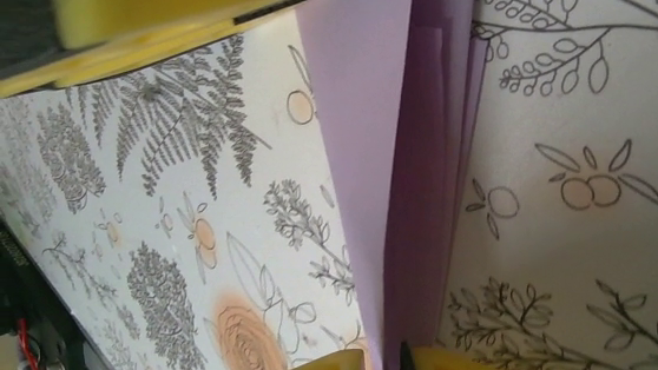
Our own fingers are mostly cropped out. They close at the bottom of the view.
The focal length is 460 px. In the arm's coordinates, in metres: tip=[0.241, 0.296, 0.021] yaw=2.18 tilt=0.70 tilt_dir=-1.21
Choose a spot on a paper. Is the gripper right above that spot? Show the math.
Paper: pixel (406, 146)
Spot straight below the gripper: (409, 349)
Offset right in the picture ~ -0.001 m
Offset up in the picture ~ 0.044 m
Picture right, in the arm's axes = (cos(yaw), sin(yaw)) = (cos(2.18), sin(2.18)) = (-0.572, 0.820)
Picture up, in the arm's axes = (-sin(yaw), cos(yaw)) = (-0.820, -0.572)
Move = offset right * picture right + offset up * picture up = -0.001 * (-0.572, 0.820) + 0.044 * (-0.820, -0.572) = (-0.036, -0.026) m
New position = tip + move = (0.241, 0.296) + (-0.036, -0.026) = (0.205, 0.270) m
Distance to move = sqrt((-0.036)**2 + (-0.026)**2) = 0.044 m
Lined up (within 0.02 m)? 0.044 >= 0.02, so no
